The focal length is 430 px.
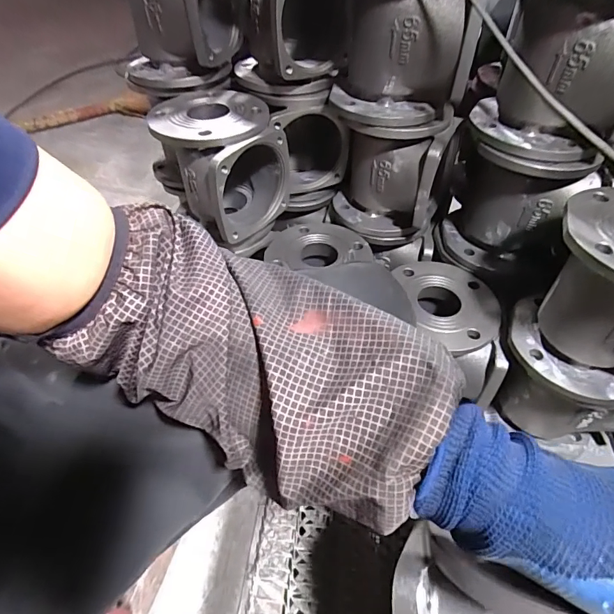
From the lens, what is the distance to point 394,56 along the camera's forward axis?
0.543 m

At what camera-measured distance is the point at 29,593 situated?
29.2cm

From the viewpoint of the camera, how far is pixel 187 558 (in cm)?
60.0

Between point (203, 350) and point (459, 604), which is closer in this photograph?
point (203, 350)

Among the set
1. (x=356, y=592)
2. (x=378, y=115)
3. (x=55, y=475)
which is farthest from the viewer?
(x=378, y=115)

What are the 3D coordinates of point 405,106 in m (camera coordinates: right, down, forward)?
(0.144, -0.292, 0.599)

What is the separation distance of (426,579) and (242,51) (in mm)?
768

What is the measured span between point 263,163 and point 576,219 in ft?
1.498

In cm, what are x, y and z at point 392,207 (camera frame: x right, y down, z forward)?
(14.8, -17.2, 71.6)

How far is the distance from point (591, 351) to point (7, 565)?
588mm

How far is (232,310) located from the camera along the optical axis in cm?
22.2

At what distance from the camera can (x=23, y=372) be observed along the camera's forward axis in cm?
29.9

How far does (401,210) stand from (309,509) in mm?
486

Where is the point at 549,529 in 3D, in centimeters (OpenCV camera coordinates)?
(9.3, 8.5, 16.6)

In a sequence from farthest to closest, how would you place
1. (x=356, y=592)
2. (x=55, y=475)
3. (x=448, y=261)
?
(x=448, y=261) → (x=356, y=592) → (x=55, y=475)

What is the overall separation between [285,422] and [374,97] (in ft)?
1.779

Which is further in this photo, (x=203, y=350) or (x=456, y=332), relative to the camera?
(x=456, y=332)

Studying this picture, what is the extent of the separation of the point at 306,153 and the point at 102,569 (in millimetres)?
752

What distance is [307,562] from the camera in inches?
16.31

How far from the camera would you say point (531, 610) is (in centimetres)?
19.0

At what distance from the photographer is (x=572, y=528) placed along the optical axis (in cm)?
16.5

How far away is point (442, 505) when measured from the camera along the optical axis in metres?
0.189

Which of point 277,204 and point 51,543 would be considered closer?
point 51,543
